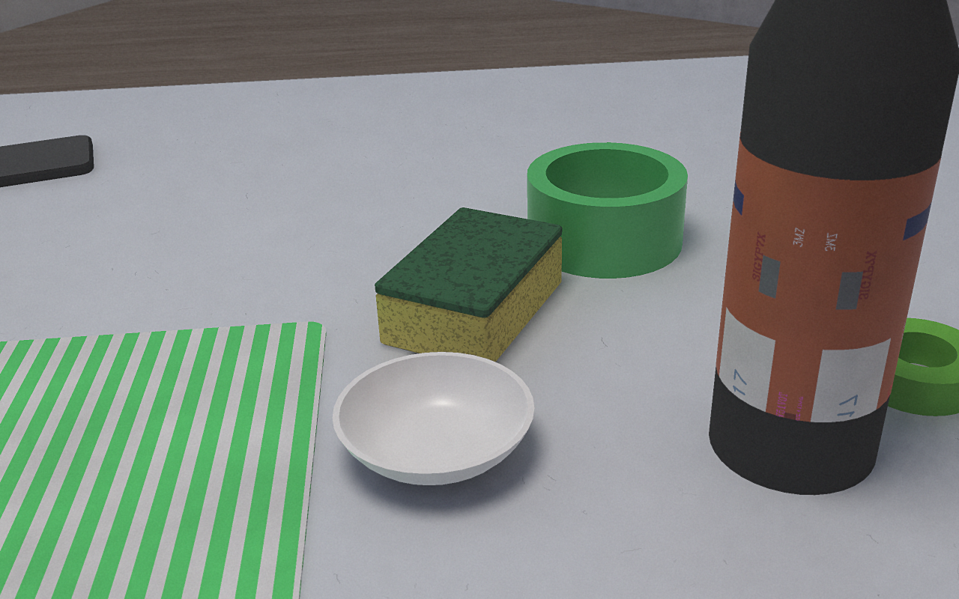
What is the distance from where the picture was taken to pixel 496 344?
537mm

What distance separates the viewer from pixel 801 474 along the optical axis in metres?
0.442

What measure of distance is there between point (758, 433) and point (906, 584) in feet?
0.270

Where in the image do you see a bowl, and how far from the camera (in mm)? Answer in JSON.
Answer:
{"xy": [433, 417], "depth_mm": 497}

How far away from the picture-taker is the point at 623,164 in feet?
2.200

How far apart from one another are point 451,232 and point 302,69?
115.35 inches

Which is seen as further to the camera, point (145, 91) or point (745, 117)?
point (145, 91)

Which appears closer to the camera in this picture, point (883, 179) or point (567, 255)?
point (883, 179)

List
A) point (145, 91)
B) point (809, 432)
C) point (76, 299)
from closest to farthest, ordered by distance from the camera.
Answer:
point (809, 432)
point (76, 299)
point (145, 91)

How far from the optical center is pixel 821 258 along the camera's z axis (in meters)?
0.390

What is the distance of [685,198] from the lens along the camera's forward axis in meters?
0.627

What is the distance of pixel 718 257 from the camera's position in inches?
25.04

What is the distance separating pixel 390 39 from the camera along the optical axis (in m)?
3.639

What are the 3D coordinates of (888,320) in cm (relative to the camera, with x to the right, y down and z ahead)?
(16.4, 0.8, 40.8)

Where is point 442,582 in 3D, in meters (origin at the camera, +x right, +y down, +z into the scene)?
(-0.015, 0.114, 0.410)

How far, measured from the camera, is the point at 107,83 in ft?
10.852

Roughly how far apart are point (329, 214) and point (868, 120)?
423mm

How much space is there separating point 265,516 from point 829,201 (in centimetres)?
26.6
